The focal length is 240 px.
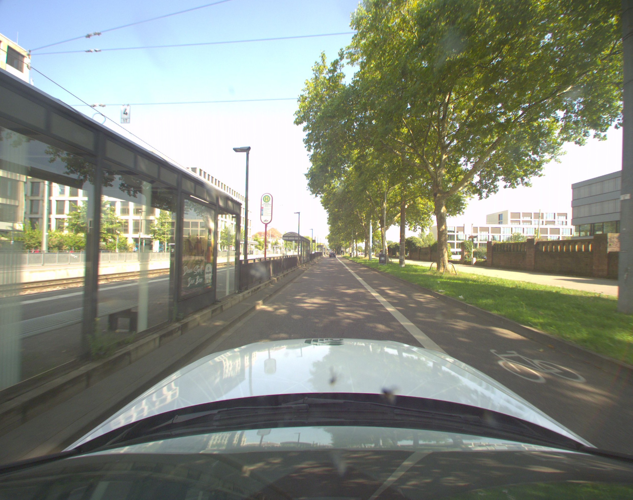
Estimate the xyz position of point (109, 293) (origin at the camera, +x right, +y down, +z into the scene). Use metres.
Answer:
(-5.44, 1.15, 6.08)

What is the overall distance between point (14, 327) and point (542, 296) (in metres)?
11.0

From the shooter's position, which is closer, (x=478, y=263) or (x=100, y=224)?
(x=478, y=263)

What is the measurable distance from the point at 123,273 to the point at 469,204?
32.4m

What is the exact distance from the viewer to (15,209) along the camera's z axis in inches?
1377

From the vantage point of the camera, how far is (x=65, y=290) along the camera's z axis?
8.45 meters

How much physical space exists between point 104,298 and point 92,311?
4.67 ft

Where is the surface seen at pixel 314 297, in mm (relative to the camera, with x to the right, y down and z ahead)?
(-226, 1615, 7864)

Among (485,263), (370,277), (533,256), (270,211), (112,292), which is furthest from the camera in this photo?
(485,263)

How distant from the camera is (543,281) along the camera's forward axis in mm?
12007

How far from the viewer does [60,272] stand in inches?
462

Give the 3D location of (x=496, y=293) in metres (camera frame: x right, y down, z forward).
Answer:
(5.67, 1.42, 7.65)

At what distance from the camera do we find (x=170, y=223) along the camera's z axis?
136 ft

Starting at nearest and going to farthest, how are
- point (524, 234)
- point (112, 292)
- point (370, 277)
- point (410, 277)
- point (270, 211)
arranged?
point (112, 292) < point (270, 211) < point (410, 277) < point (370, 277) < point (524, 234)

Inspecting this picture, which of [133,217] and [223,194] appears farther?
[133,217]

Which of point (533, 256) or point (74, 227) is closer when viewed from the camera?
point (533, 256)

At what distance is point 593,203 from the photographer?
45.2m

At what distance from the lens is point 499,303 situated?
5.99m

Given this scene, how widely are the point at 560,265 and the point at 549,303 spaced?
14.1 metres

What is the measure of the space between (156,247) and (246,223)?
5118cm

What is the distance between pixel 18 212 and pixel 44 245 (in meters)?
12.7

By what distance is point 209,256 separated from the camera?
16.7 feet

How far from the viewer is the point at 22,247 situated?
2739cm
